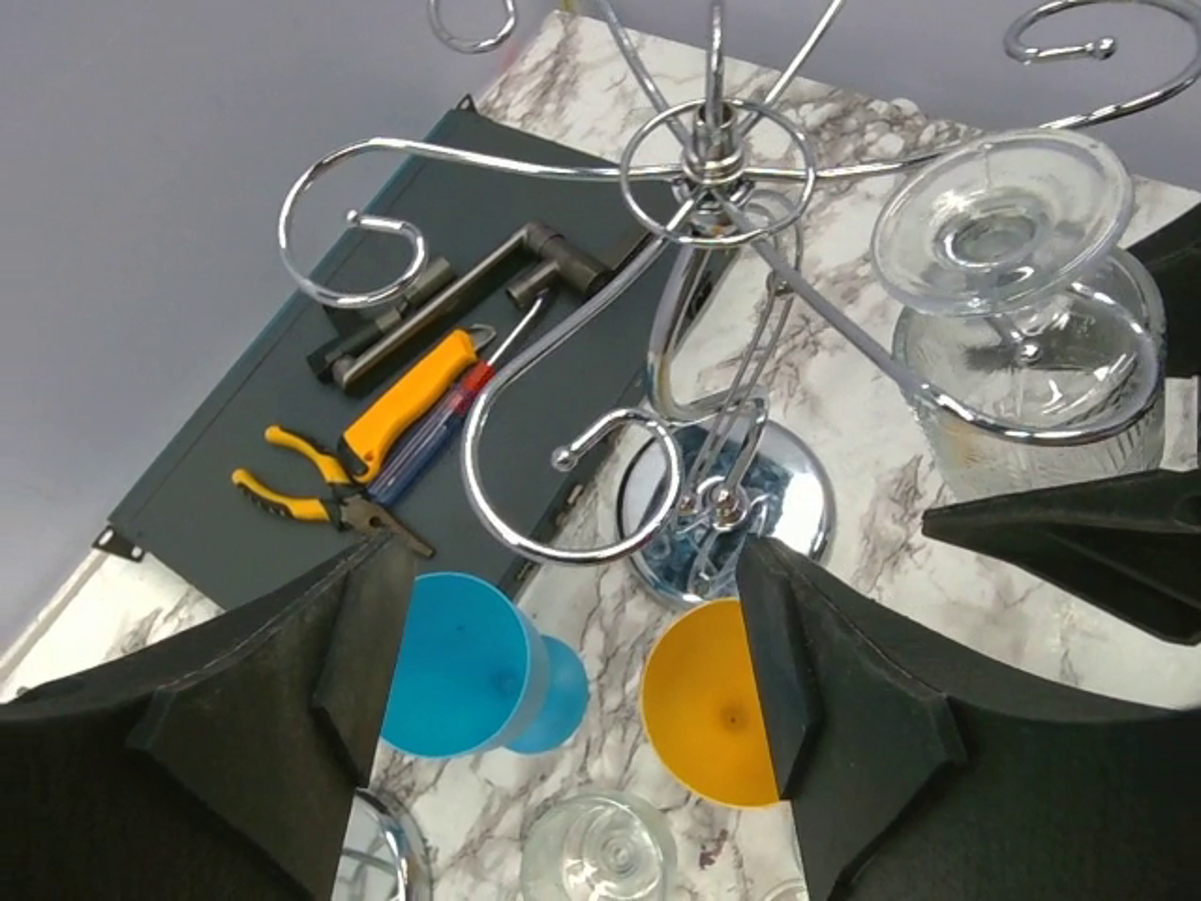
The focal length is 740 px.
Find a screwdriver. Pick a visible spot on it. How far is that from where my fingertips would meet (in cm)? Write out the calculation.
Where the fingertips would meet: pixel (573, 553), depth ≈ 14.9 cm
Screwdriver: pixel (419, 449), depth ≈ 49.9 cm
Ahead = object depth - fingertip depth = 49.9 - 14.9 = 35.0 cm
Right of the fingertips ≈ -12.0 cm
Down from the fingertips ≈ -2.6 cm
Straight-line distance = √(ahead² + right² + down²) = √(35.0² + (-12.0)² + (-2.6)²) = 37.1 cm
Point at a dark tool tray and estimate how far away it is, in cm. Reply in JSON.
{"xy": [181, 515], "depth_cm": 52.5}
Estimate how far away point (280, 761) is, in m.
0.09
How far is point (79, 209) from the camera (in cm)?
46.5
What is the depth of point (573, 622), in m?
0.50
